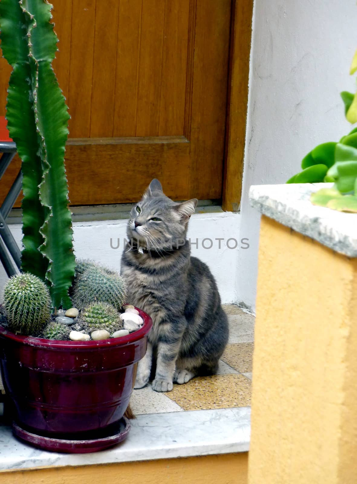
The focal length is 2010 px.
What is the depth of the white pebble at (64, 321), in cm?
371.4
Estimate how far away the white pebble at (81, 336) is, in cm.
364.8
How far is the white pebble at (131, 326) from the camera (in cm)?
372.1
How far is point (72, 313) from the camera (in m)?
3.746
